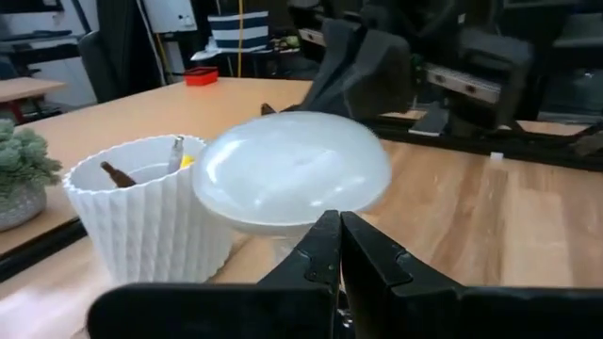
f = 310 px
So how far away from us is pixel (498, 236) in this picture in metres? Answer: 0.321
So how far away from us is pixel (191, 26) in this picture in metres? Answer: 3.615
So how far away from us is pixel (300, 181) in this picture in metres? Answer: 0.140
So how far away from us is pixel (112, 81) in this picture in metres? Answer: 1.573
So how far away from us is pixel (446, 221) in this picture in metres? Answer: 0.351
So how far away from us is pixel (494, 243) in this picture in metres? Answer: 0.313
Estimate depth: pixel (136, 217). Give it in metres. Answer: 0.246
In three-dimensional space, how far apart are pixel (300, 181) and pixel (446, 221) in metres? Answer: 0.273
